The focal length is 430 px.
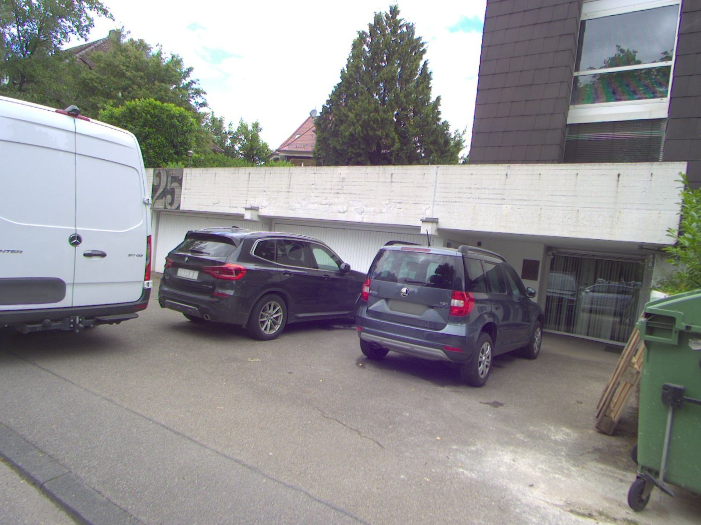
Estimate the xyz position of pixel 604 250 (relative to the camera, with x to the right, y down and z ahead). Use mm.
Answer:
(5830, -269, 9661)

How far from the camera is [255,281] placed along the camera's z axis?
21.1 feet

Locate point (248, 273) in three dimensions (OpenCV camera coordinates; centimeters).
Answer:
(-148, 15, 635)

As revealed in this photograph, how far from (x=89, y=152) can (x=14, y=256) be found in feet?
4.34

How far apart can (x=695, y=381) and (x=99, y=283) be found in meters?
5.59

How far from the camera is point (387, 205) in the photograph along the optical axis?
32.7ft

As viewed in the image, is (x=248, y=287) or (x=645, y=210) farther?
(x=645, y=210)

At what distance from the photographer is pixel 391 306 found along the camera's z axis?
5.48 meters

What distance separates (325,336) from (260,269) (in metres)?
1.78

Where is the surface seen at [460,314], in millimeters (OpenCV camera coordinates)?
(1297, 586, 5010)

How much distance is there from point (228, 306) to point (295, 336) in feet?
5.03

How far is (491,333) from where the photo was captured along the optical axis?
562 centimetres

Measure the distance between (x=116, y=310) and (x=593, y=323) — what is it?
9.91 metres

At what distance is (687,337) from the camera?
2561 mm

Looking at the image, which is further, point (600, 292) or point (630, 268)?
point (630, 268)

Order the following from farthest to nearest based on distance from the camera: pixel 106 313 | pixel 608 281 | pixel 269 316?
pixel 608 281 > pixel 269 316 > pixel 106 313

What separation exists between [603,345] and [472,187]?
460 centimetres

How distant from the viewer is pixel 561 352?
809 cm

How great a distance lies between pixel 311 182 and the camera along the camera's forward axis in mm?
11220

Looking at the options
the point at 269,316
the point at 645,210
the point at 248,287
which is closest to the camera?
the point at 248,287

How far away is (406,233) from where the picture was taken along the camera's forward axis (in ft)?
33.9

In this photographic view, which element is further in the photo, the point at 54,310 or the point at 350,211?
the point at 350,211

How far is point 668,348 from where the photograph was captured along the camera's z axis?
2.61 meters
